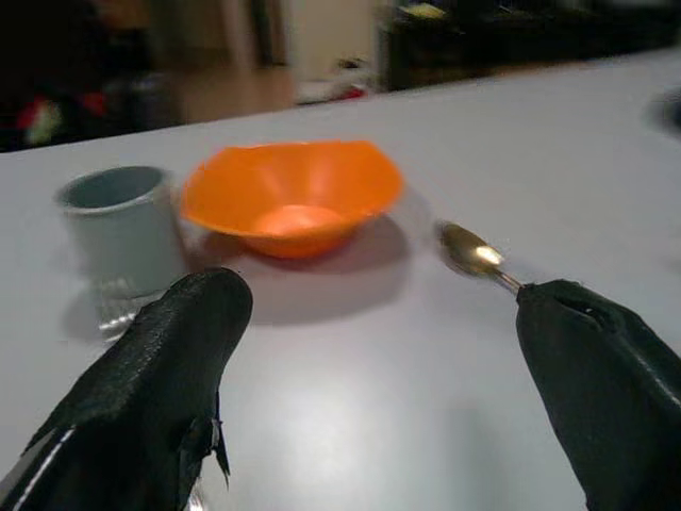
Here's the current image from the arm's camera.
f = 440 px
- From this vantage point, how far off is the spot at pixel (562,440)? [centimetres]
- around 8.5 centimetres
- From this vantage point, how far off is the spot at pixel (509,79)? [centimetres]
- around 89.1 centimetres
- From this vantage point, how far off is the spot at pixel (648,366)? [centimetres]
- around 6.4 centimetres
